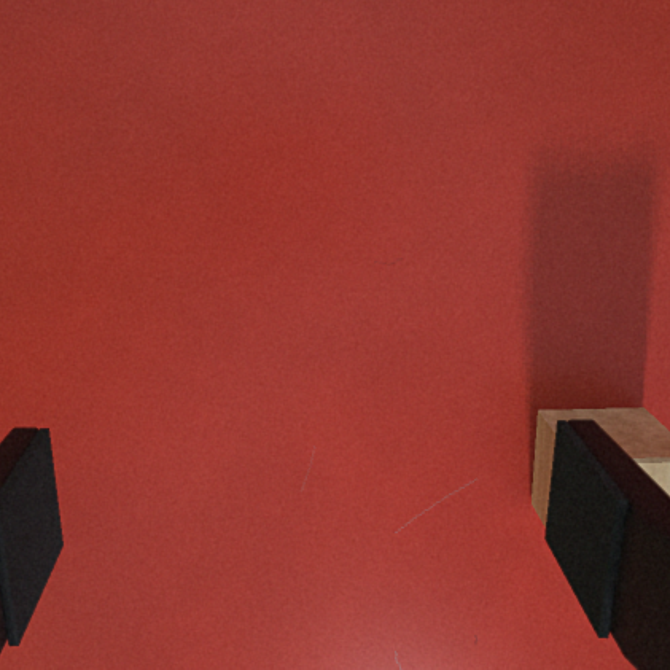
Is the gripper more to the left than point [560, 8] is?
Yes.

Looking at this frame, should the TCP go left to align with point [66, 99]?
Yes.

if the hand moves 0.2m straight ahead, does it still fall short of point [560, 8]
No.

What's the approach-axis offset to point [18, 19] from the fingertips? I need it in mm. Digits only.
117

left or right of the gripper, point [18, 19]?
left

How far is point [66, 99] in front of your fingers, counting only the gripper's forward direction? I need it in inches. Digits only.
4.6

